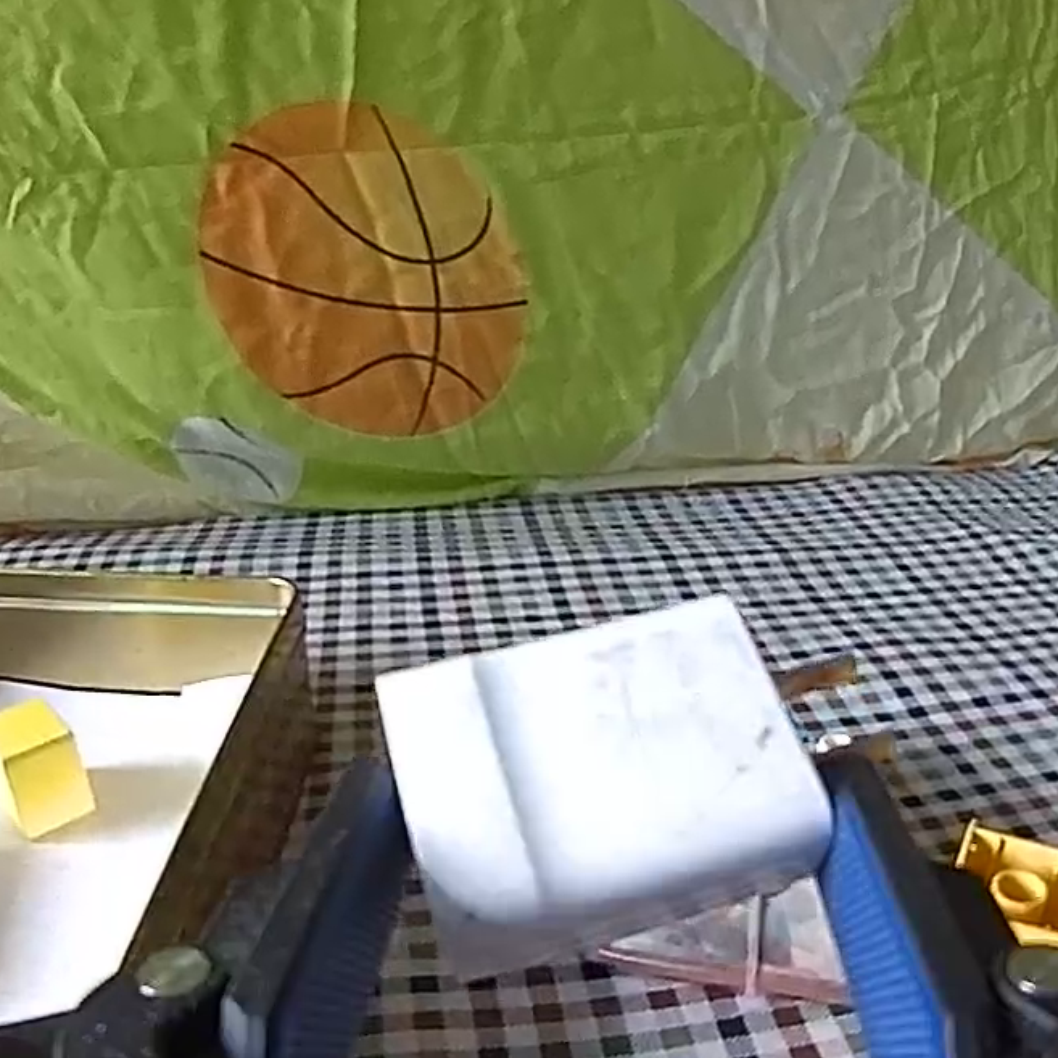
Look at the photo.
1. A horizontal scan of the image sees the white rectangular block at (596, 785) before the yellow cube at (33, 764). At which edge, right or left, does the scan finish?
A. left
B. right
A.
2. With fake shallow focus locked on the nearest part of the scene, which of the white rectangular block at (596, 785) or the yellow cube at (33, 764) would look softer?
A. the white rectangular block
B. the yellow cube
B.
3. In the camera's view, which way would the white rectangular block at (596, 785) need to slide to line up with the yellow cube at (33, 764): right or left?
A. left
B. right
A.
